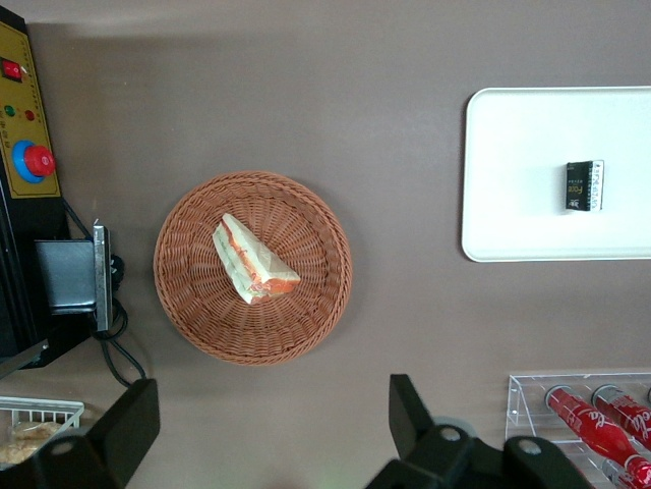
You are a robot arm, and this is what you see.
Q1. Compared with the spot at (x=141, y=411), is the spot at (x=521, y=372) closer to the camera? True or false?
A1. False.

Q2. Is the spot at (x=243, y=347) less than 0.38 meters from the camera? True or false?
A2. False.

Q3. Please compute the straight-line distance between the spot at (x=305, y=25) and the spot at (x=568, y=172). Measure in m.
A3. 0.459 meters.

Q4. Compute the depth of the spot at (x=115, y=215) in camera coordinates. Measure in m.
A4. 0.619 meters.

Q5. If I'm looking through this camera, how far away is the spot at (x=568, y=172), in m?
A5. 0.611 meters.

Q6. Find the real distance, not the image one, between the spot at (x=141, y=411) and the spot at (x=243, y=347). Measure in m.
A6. 0.505 meters.

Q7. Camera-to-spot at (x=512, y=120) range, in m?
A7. 0.602 meters.

